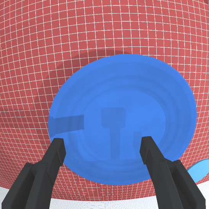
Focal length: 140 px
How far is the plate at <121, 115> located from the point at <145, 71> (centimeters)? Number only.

7.3

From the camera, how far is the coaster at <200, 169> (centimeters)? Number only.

26.2

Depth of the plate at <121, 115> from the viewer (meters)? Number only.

0.202

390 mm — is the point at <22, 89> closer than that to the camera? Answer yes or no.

Yes

